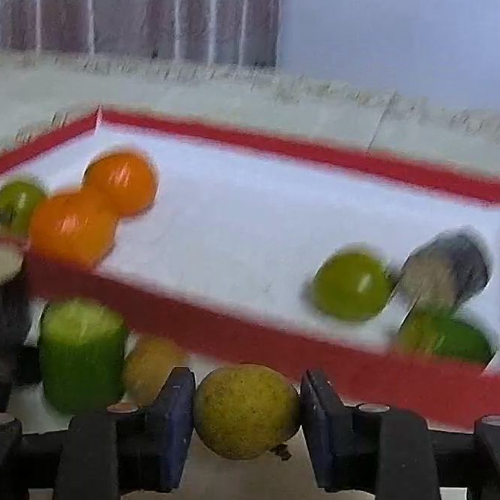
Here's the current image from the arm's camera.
Would rotating the camera to the right push the green tomato at pixel (350, 287) further from the centre of view? Answer: No
Which way does the green tomato at pixel (350, 287) travel if it's shoved outward, away from the photo's middle, left or right? Answer: Right
